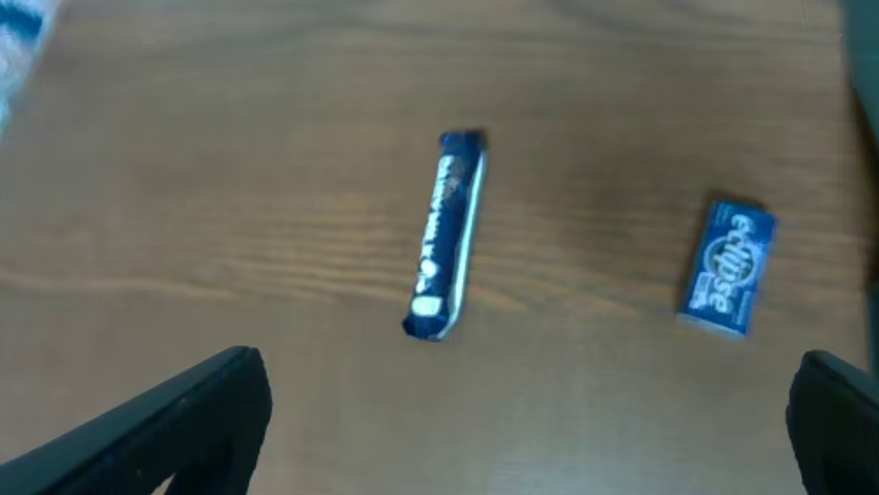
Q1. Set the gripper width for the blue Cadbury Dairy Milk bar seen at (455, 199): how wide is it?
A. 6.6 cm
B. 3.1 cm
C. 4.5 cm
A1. B

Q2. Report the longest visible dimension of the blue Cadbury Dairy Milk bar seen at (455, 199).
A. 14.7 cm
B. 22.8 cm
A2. A

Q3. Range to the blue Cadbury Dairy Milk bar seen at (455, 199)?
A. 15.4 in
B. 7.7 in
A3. A

